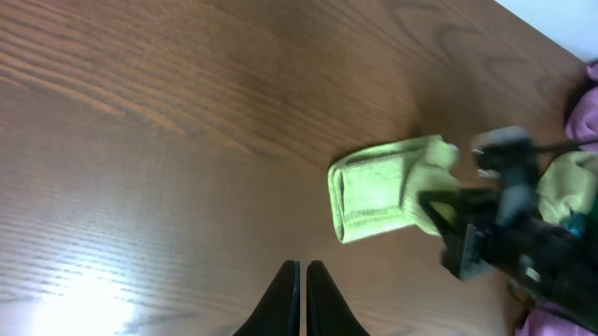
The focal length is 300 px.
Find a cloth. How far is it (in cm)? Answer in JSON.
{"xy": [378, 178], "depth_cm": 39.4}
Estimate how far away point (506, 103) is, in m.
0.504
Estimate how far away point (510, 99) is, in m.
0.508
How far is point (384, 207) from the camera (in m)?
0.398
